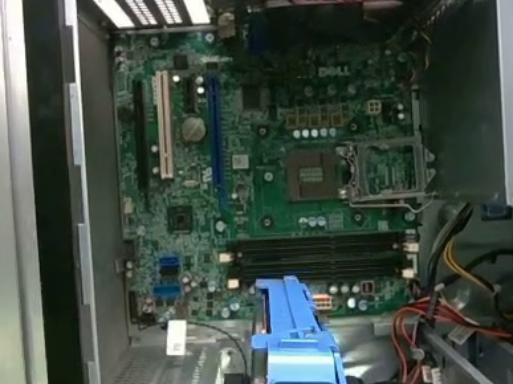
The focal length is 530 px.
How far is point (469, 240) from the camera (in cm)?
44.3
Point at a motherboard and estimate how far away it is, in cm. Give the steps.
Location: (276, 162)
Endpoints: (120, 177), (429, 170)
Size in the image = √((429 − 120)² + (177 − 170)²) = 309 px
True size ≈ 24.7 cm
Depth = focal length × true size / size in the image = 530 × 24.7 / 309 = 42.4 cm
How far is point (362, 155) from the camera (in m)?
0.425
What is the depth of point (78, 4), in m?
0.359
